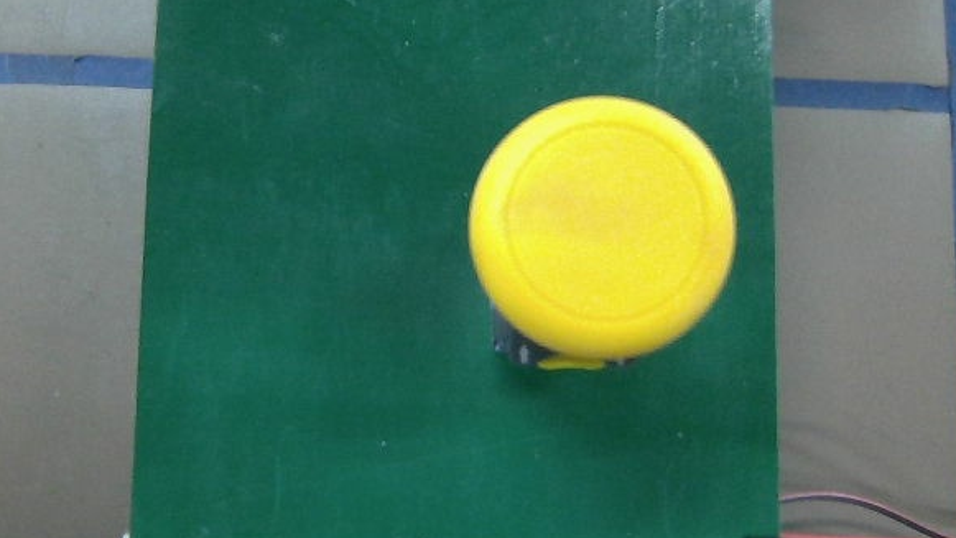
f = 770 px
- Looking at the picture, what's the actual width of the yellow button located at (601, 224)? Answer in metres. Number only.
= 0.046
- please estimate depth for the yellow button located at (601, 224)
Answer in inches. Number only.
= 5.0
